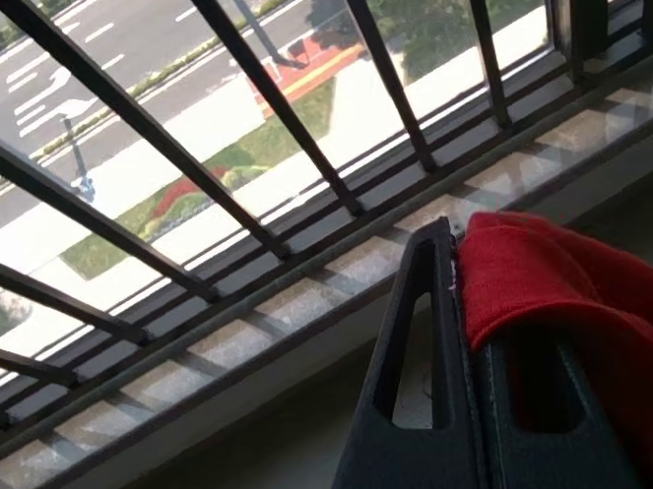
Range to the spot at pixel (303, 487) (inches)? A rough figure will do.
47 in
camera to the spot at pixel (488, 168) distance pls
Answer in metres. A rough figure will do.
1.04 m
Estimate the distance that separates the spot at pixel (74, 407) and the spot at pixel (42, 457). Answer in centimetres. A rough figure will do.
10 cm
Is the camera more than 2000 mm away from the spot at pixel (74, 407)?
No
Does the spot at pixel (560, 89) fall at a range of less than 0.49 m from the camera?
No
